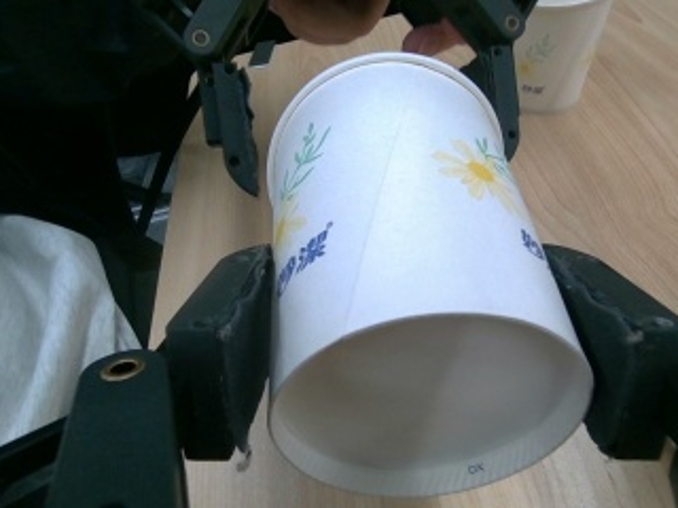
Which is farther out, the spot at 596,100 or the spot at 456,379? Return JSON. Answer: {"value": "spot at 596,100"}
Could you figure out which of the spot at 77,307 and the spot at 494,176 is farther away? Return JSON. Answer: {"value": "spot at 77,307"}
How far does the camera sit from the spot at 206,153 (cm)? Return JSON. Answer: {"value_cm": 37.7}
